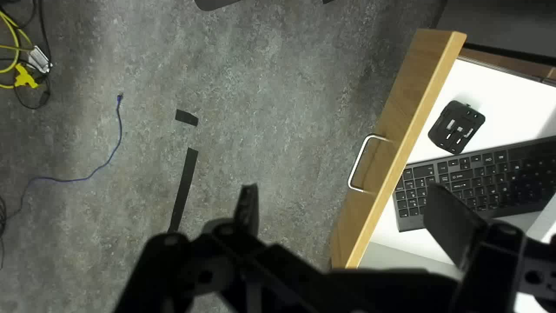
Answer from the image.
If you ran np.flipud on the photo, which side would the black plug adapter appear on, left or right? Answer: right
Would panning the wrist camera slightly right bring the keyboard at (x=491, y=183) nearer the image centre? Answer: yes
If the black plug adapter were knocked straight sideways toward the farther of the photo's left and right edges, which edge would it head for, left or right? Answer: left
After exchanging the two side halves of this picture, would the right half contain the part of the keyboard at (x=491, y=183)? Answer: no
